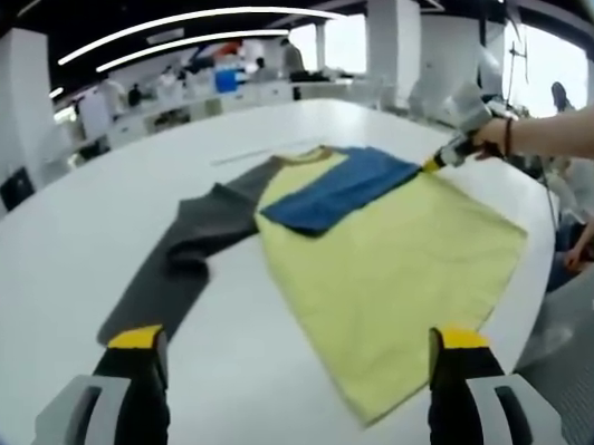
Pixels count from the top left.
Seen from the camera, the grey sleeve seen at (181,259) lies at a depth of 0.230 meters.
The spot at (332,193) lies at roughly 0.332 meters from the camera.
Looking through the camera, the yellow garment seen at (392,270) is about 0.224 meters away.
